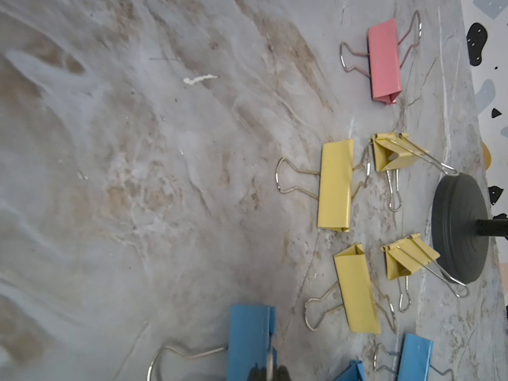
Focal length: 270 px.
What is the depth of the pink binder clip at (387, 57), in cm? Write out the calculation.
Physical size ~ 5.2 cm
Edges: (375, 26), (401, 90)
Size in pixels = sqrt((401 - 375)**2 + (90 - 26)**2) = 69 px
Depth = focal length * physical size / size in pixels = 270 * 5.2 / 69 = 20.3 cm
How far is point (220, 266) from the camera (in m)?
0.133
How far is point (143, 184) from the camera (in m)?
0.113
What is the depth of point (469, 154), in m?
0.343
